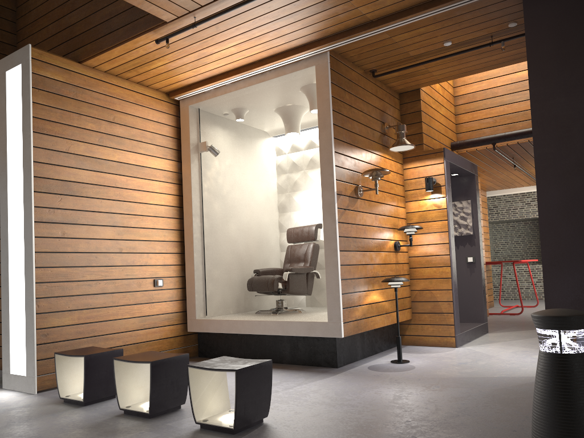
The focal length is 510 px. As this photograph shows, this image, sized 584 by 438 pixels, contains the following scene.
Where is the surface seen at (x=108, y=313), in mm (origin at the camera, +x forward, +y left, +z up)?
(4979, 1807, -681)

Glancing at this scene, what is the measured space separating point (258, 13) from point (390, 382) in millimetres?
3213

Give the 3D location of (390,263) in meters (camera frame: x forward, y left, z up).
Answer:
(5.64, -1.10, -0.21)

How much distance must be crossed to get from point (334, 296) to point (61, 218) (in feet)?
8.57

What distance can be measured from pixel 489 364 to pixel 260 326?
7.31 ft

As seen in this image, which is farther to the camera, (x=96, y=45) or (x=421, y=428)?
(x=96, y=45)

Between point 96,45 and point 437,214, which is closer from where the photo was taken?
point 96,45

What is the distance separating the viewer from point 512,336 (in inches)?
255

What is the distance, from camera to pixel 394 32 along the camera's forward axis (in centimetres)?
456

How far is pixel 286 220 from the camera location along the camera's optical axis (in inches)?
278

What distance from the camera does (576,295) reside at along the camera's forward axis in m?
3.70

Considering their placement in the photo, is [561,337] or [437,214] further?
[437,214]

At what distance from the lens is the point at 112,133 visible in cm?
516

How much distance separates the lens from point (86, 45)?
15.9 feet

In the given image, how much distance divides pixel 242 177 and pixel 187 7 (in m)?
2.75

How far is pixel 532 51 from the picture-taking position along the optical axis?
12.8 feet

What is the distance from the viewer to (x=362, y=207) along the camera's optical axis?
5160mm

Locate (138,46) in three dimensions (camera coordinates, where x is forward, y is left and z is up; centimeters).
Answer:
(461, 140, 181)

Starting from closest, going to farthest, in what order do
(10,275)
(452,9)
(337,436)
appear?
(337,436) → (452,9) → (10,275)

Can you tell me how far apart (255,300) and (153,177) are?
2.09 meters

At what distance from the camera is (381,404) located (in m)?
3.50

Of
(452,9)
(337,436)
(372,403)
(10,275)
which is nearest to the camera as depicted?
(337,436)

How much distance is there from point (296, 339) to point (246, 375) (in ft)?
7.10
